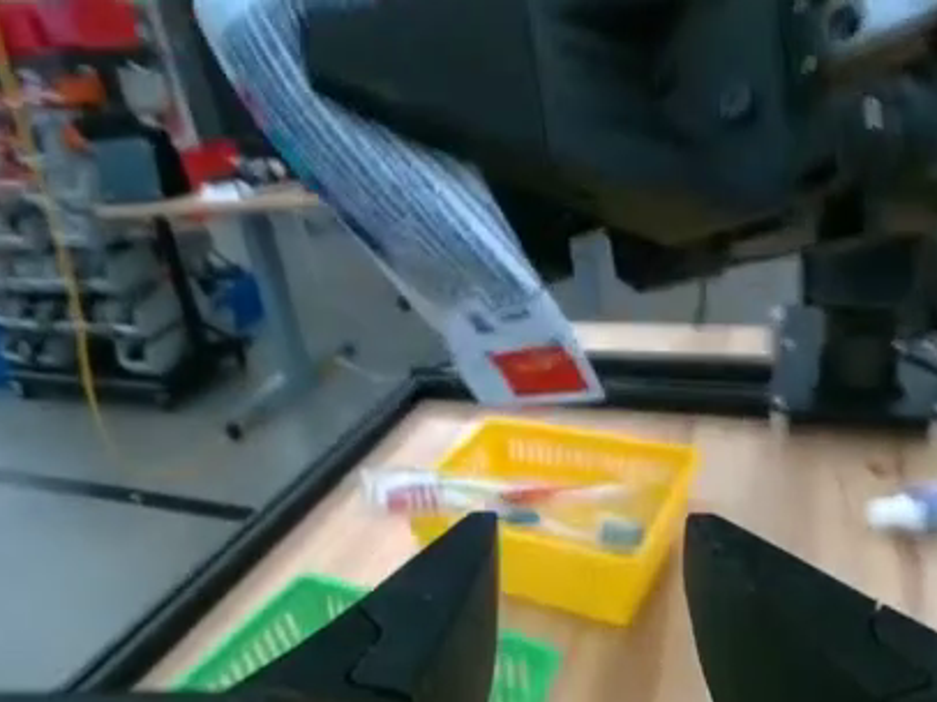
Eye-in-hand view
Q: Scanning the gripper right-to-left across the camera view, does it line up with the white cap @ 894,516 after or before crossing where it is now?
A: before
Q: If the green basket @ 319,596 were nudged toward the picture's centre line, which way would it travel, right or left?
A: right
